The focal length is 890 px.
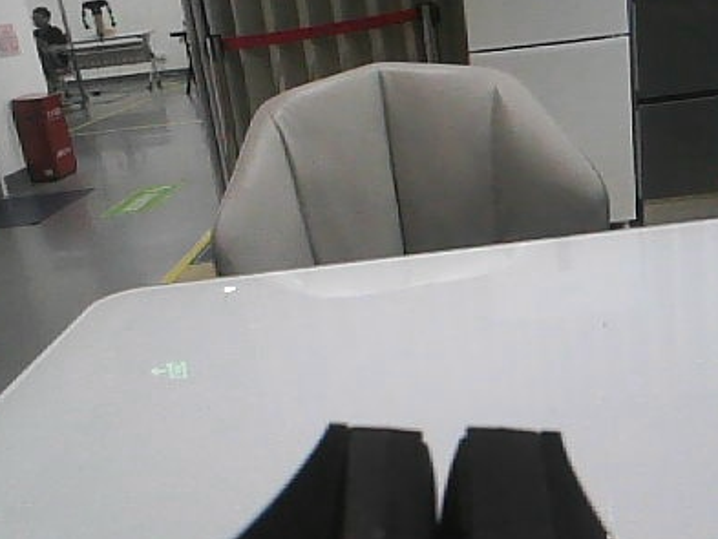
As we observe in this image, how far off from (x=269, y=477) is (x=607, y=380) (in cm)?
22.8

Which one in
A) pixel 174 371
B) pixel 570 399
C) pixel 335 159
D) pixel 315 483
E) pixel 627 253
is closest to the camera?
pixel 315 483

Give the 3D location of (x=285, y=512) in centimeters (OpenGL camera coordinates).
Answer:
(-0.8, -2.6, -9.6)

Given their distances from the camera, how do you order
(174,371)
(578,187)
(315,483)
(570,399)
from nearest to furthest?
(315,483) < (570,399) < (174,371) < (578,187)

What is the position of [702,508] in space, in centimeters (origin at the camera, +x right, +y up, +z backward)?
(17.1, -11.9, -43.2)

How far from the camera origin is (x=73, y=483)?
0.570m

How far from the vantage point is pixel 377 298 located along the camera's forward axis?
804 mm

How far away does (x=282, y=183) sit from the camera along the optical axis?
44.99 inches

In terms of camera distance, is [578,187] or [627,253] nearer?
[627,253]

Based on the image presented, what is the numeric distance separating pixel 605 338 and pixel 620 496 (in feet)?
0.681

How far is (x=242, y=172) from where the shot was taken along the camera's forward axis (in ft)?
3.722

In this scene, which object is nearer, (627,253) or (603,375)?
(603,375)

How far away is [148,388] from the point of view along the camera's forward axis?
2.271 feet

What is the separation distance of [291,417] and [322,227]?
1.899 ft

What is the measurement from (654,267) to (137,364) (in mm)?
446

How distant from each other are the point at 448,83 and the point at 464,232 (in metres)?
0.199

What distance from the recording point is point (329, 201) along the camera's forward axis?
3.836 ft

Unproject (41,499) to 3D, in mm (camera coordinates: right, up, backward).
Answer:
(-188, -138, -557)

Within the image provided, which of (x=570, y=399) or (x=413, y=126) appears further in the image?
(x=413, y=126)

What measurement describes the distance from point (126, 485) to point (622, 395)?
311mm

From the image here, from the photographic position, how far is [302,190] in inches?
45.60

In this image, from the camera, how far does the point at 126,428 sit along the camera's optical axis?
0.632 meters

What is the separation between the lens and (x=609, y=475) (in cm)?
47.5
